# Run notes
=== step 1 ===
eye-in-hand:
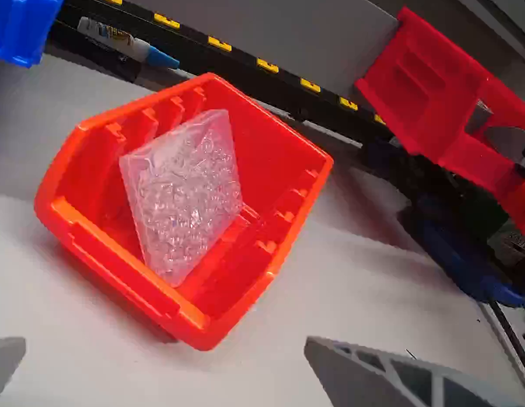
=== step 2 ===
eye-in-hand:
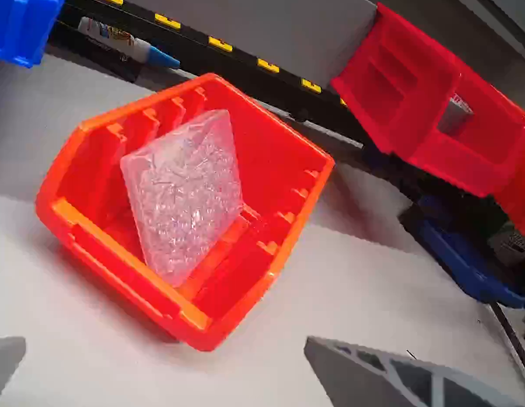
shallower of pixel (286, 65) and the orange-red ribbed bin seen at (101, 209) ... the orange-red ribbed bin seen at (101, 209)
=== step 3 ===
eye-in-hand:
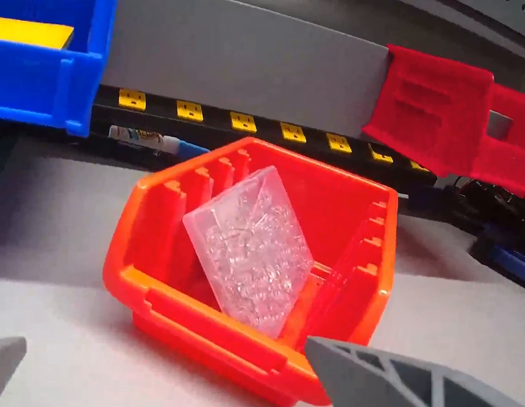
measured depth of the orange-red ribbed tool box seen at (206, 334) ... 16.4 centimeters
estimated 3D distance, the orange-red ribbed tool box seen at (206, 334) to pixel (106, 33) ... 12.0 centimeters
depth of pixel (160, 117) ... 44.6 centimeters
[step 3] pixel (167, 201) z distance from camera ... 18.6 centimeters
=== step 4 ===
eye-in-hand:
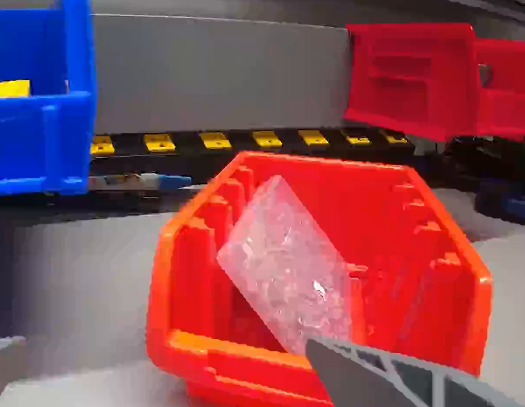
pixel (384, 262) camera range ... 24.1 centimeters
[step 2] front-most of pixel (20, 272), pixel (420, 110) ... pixel (20, 272)
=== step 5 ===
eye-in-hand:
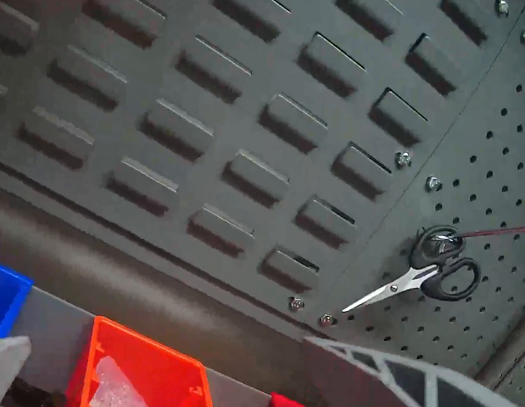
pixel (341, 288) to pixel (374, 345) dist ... 8.1 centimeters
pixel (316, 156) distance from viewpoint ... 35.3 centimeters
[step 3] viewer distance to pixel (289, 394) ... 15.7 centimeters
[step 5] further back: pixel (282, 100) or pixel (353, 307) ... pixel (353, 307)
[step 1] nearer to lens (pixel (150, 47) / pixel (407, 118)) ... pixel (407, 118)
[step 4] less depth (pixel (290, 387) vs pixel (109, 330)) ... pixel (290, 387)
